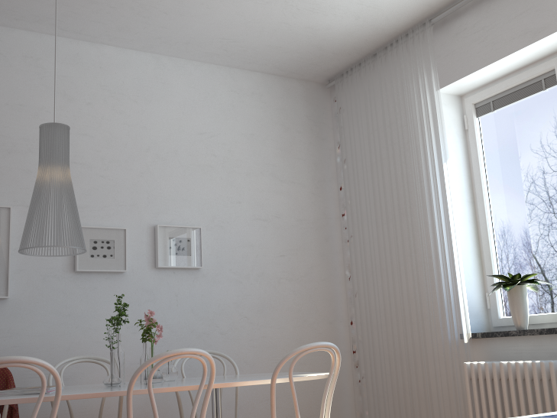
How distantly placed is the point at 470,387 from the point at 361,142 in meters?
1.87

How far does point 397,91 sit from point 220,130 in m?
1.24

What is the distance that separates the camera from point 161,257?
426 cm

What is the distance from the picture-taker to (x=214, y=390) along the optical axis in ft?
10.8

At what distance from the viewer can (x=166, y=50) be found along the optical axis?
454cm

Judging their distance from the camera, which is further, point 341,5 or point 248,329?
point 248,329

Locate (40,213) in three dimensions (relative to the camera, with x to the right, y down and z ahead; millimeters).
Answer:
(-1096, 21, 3090)

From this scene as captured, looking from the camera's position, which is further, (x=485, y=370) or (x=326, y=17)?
(x=326, y=17)

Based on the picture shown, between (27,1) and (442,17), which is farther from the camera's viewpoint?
(442,17)

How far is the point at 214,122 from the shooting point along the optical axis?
4.71 metres

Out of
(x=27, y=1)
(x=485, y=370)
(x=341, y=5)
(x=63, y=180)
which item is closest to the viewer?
(x=63, y=180)

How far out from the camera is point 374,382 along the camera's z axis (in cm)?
455

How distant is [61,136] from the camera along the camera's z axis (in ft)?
10.0

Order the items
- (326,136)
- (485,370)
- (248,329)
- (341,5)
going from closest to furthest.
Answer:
(485,370) < (341,5) < (248,329) < (326,136)

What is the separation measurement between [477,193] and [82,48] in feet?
8.76

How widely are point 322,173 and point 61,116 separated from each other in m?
1.95

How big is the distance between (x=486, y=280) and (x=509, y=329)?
12.9 inches

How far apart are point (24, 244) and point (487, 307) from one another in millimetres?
2717

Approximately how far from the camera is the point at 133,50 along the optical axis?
450 cm

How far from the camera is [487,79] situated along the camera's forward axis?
13.7 feet

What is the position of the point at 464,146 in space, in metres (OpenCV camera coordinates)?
(1.19, -0.40, 4.36)

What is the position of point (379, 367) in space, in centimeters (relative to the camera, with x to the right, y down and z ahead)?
(67, 105, 453)

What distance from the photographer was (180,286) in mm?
4328
